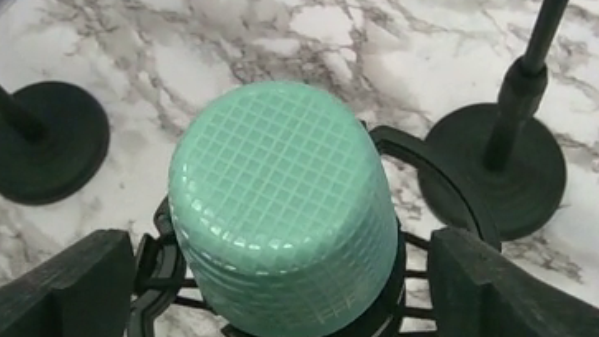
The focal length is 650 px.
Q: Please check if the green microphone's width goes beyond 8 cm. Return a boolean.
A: false
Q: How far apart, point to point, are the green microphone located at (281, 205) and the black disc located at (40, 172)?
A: About 46.2 cm.
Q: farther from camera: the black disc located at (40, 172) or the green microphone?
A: The black disc lies farther out.
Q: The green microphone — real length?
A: I make the green microphone about 5.2 cm.
